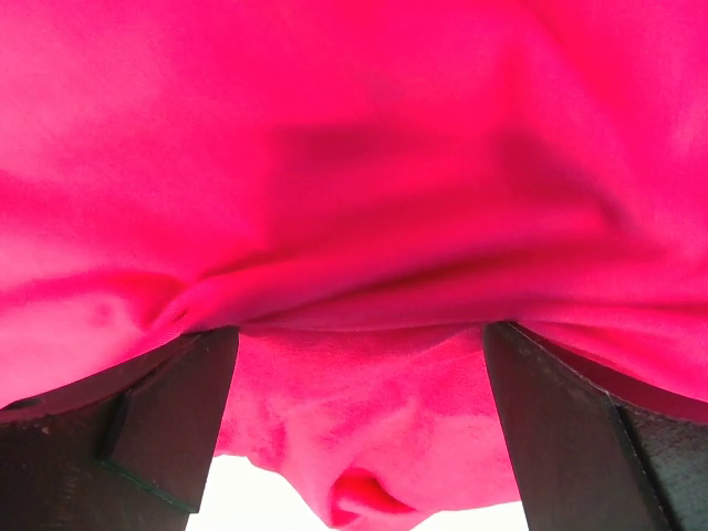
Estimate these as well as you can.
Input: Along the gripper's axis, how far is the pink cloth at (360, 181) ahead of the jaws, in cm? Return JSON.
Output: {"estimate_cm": 1.7}
